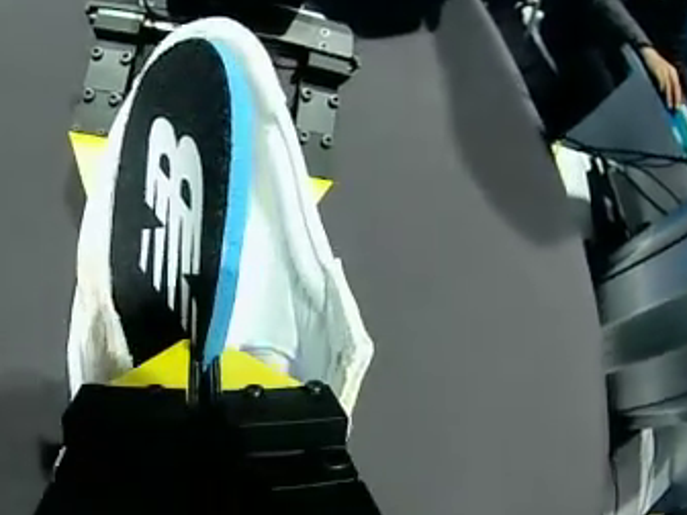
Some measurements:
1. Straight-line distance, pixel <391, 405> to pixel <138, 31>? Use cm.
23.4 centimeters.
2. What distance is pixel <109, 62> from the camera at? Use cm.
15.7 centimeters.
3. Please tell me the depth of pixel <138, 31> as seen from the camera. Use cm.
15.8 centimeters.
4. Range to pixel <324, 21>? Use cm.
18.2 centimeters.
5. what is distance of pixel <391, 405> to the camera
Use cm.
23.8 centimeters.
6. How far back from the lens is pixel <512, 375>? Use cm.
28.2 centimeters.
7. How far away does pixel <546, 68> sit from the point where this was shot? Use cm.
134.9 centimeters.
